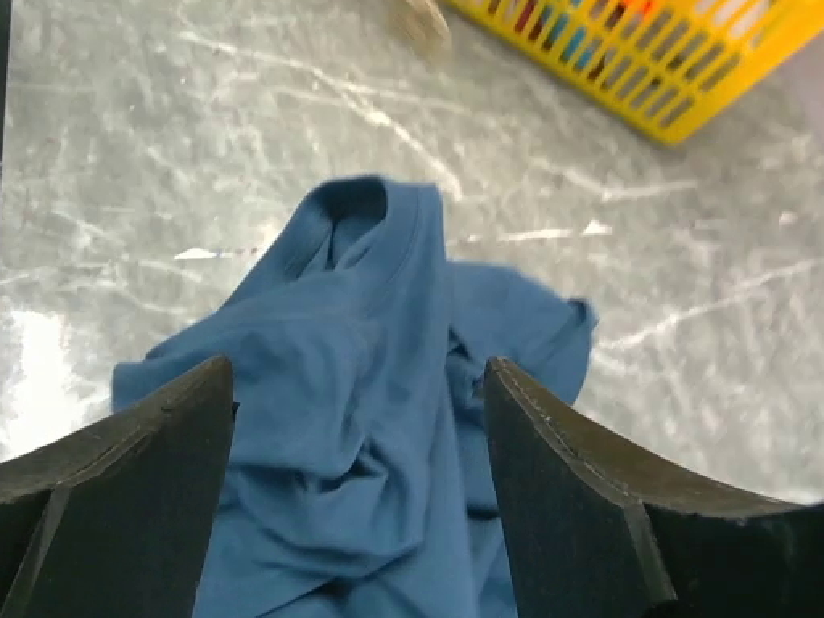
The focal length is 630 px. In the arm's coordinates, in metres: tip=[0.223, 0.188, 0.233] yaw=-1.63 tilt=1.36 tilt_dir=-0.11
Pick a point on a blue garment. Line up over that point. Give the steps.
Blue garment: pixel (358, 570)
Spot straight below the gripper: (303, 472)
Offset right in the image ~ 0.029 m
Offset up in the image ~ -0.032 m
Image right, in the arm's axes = (cos(yaw), sin(yaw)) = (cos(-1.63), sin(-1.63)) = (-0.059, -0.998)
Image up, in the arm's axes = (-sin(yaw), cos(yaw)) = (0.998, -0.059)
Move = offset right * image right + offset up * image up = 0.029 * (-0.059, -0.998) + (-0.032) * (0.998, -0.059) = (-0.034, -0.027) m
Goal = tip + move = (0.223, 0.188) + (-0.034, -0.027) = (0.189, 0.161) m
Distance to move = sqrt((-0.034)**2 + (-0.027)**2) = 0.043 m
Lined up before the move (within 0.02 m)? 0.043 >= 0.02, so no
